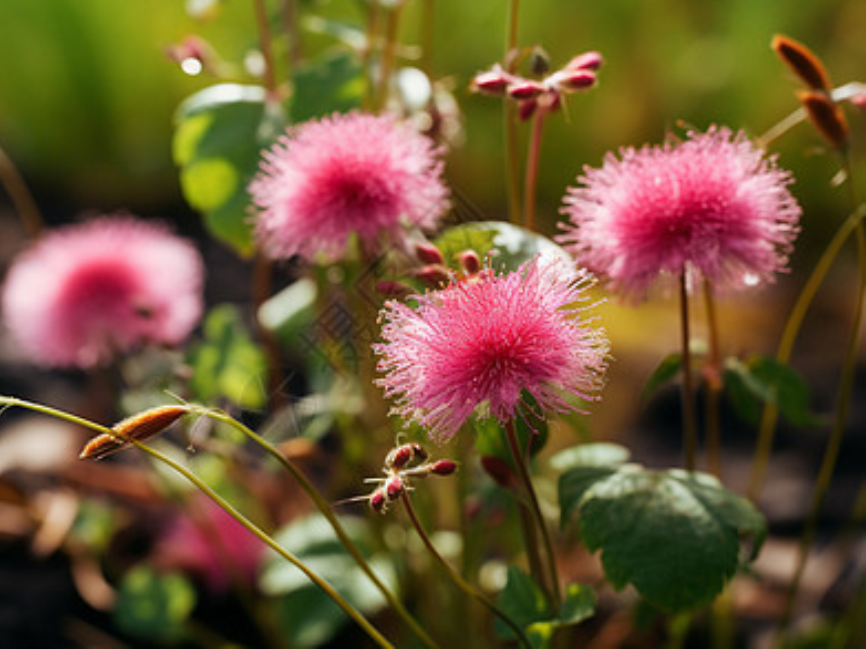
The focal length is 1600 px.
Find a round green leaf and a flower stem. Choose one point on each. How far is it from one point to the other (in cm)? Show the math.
Round green leaf: pixel (661, 530), depth ≈ 21.2 cm
Flower stem: pixel (687, 379), depth ≈ 22.0 cm
Gap across the image ≈ 2.0 cm
Depth gap = 22.0 − 21.2 = 0.8 cm
Distance = √(gap across the image² + depth gap²) = √(2.0² + 0.8²) = 2.2 cm
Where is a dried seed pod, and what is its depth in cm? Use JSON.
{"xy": [133, 430], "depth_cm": 18.7}
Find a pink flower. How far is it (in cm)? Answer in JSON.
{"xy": [683, 215], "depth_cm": 20.9}
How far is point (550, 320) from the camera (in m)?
0.193
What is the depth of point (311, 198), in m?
0.226
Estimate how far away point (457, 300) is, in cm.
19.6
